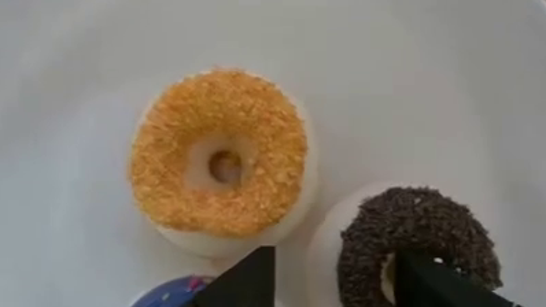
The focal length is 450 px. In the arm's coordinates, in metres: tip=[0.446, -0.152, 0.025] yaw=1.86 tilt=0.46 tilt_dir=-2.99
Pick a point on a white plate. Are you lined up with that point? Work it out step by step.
White plate: pixel (3, 247)
Where the gripper would land: (327, 268)
Offset right in the image ≈ -0.087 m
Offset up in the image ≈ 0.005 m
Image right, in the arm's axes = (cos(yaw), sin(yaw)) = (cos(1.86), sin(1.86)) = (-0.285, 0.958)
Image up, in the arm's axes = (-sin(yaw), cos(yaw)) = (-0.958, -0.285)
Move = offset right * image right + offset up * image up = -0.087 * (-0.285, 0.958) + 0.005 * (-0.958, -0.285) = (0.020, -0.085) m
Goal = tip + move = (0.446, -0.152) + (0.020, -0.085) = (0.466, -0.237) m
Length of the move = sqrt(0.020^2 + (-0.085)^2) = 0.087 m
Lined up (within 0.02 m)? 0.087 >= 0.02, so no
